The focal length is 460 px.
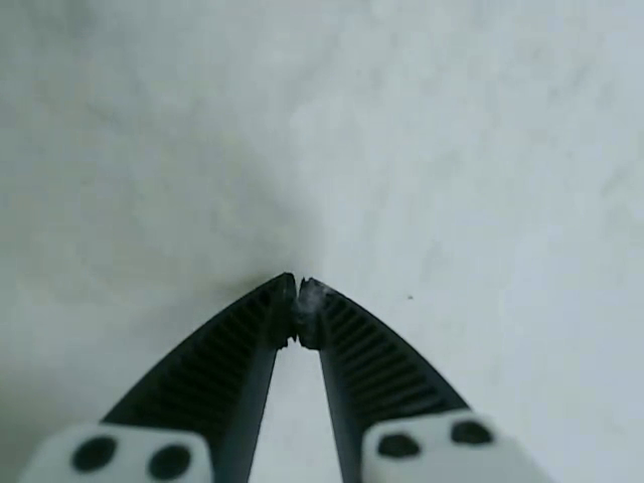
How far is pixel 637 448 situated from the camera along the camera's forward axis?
176 mm

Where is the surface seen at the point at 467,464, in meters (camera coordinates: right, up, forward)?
(0.024, -0.036, 0.073)

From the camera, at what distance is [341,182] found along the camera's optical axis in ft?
0.435

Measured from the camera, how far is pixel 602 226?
0.150 metres

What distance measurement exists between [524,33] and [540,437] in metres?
0.137

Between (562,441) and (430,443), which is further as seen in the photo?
(562,441)

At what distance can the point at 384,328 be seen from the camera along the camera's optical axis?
4.23 inches

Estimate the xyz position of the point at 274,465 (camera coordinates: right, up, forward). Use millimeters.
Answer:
(-14, -75, 149)

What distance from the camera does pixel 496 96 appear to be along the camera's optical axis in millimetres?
135

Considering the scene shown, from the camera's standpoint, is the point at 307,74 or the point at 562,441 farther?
the point at 562,441

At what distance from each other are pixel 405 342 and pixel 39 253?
99mm

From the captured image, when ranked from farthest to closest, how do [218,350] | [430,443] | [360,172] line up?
[360,172]
[218,350]
[430,443]

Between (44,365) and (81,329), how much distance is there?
0.015m

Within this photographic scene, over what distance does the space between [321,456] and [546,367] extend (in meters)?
0.083

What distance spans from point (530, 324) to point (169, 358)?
0.386ft

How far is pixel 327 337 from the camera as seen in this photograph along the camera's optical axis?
109 mm

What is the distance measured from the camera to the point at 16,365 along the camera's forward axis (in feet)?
0.422

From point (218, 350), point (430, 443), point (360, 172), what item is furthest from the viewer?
point (360, 172)

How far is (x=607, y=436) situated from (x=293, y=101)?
0.550 feet

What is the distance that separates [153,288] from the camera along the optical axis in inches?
5.13

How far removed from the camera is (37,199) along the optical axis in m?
0.120

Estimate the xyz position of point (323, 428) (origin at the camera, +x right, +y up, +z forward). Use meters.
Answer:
(0.002, -0.063, 0.149)

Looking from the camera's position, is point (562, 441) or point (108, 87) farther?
point (562, 441)
